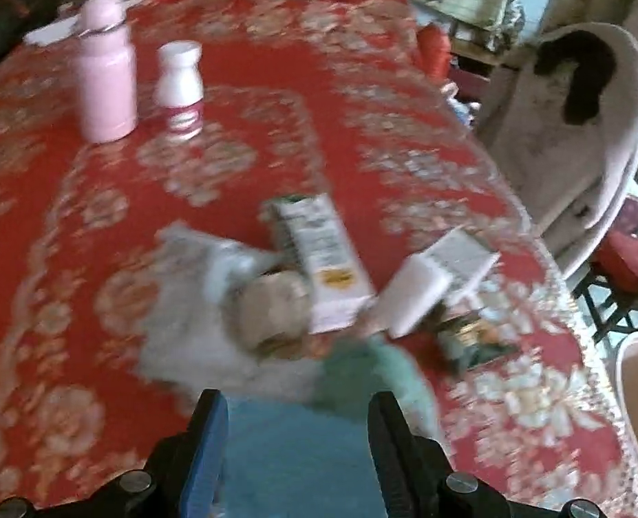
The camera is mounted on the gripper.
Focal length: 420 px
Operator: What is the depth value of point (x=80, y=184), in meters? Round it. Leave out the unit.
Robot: 0.37
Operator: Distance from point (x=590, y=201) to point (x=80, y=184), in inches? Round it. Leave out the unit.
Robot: 36
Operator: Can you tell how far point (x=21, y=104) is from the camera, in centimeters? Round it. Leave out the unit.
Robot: 47
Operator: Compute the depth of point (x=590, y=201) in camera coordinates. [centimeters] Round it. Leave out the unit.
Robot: 78
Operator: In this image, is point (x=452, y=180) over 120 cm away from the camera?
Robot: No.
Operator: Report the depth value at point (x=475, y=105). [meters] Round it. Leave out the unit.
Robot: 1.49
